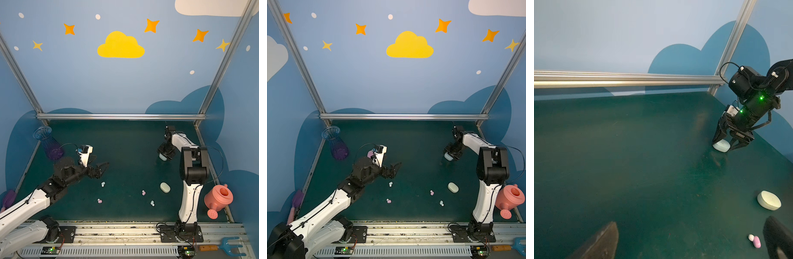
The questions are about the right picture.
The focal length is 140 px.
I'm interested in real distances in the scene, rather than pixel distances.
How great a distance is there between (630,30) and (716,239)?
0.553 metres

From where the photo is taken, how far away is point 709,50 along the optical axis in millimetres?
627

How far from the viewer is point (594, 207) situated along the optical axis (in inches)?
11.12

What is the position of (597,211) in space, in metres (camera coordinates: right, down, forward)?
(-0.116, 0.139, 0.279)

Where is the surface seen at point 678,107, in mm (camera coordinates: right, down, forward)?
(63, -78, 586)

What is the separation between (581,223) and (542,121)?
0.262 m

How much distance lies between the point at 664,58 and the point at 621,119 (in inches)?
10.67

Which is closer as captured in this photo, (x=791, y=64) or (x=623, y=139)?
(x=791, y=64)

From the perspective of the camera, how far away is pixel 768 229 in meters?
0.073

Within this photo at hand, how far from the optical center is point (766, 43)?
53.8 centimetres

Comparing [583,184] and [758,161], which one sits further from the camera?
[758,161]

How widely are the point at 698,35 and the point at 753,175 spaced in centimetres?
51.4

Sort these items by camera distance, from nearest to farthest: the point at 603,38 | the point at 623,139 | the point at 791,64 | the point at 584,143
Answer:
the point at 791,64
the point at 584,143
the point at 623,139
the point at 603,38

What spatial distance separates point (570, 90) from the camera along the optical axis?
482 millimetres

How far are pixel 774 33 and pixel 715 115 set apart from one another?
14.11 inches

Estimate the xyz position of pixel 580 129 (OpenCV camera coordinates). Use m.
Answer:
(-0.203, 0.003, 0.408)

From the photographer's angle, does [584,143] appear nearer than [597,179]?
No

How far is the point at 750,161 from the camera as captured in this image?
45.5 cm

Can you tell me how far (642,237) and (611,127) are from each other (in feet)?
0.899

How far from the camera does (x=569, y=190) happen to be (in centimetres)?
29.9

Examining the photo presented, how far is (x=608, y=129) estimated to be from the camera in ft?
1.401

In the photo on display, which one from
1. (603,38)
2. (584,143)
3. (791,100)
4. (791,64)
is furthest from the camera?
(791,100)

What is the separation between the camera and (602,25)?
1.425ft
